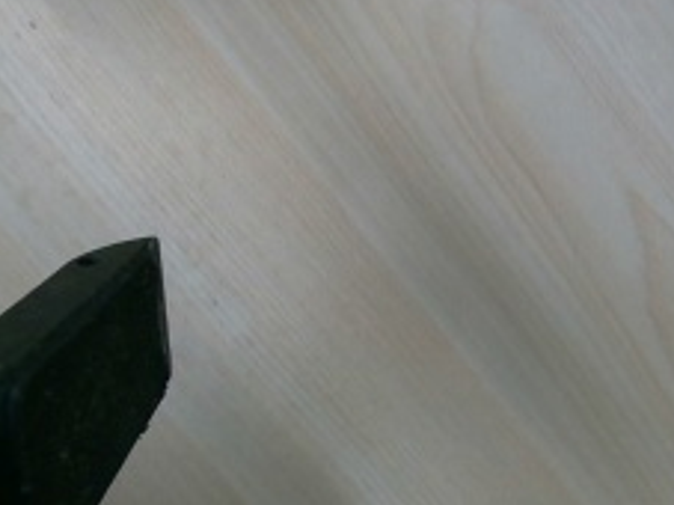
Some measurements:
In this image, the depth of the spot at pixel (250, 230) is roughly 19.0 centimetres.
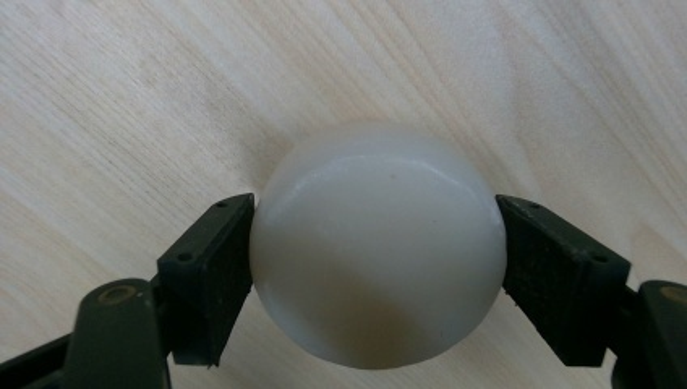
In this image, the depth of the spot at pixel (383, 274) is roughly 7.3 centimetres.
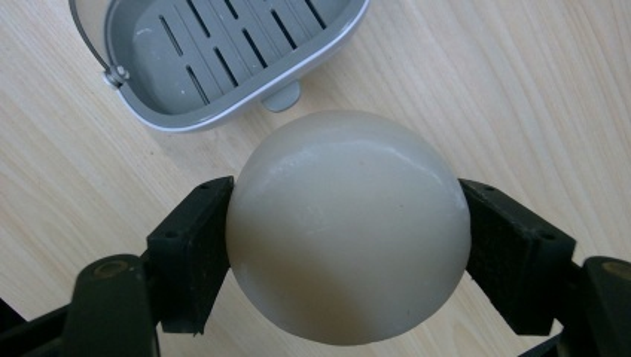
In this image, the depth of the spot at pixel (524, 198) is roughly 22.7 centimetres.
